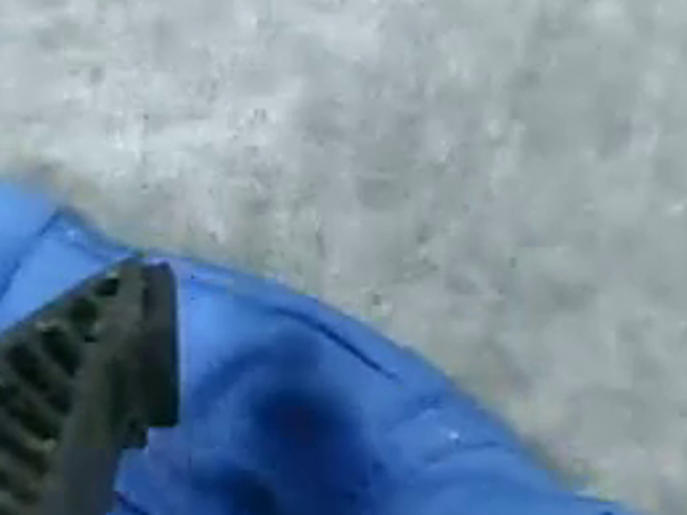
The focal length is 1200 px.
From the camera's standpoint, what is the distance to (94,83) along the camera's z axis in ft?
0.473

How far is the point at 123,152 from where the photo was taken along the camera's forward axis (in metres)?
0.146

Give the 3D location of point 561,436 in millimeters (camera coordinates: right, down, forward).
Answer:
(27, 22, 158)

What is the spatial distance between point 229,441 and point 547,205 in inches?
1.93

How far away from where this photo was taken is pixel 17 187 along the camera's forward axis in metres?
0.144

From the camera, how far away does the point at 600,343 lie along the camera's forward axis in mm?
157

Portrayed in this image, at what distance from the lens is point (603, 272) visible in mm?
155

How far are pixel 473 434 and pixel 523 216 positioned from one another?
1.08 inches

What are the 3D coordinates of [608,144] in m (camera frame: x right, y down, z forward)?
(0.033, -0.014, 0.153)

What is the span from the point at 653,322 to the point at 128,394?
2.78 inches

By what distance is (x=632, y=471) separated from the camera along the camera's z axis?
160 millimetres

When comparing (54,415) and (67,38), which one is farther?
(67,38)

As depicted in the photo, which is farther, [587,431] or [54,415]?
[587,431]

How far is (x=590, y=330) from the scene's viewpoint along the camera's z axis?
0.513ft

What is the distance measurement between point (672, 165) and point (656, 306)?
18 millimetres

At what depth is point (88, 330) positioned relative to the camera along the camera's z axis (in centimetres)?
11.9

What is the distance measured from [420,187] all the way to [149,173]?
0.034 meters

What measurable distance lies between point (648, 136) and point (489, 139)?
20 millimetres

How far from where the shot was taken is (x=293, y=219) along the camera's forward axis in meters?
0.149

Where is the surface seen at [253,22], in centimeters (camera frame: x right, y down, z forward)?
(-1.1, -2.9, 14.5)

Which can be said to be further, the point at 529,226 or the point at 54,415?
the point at 529,226
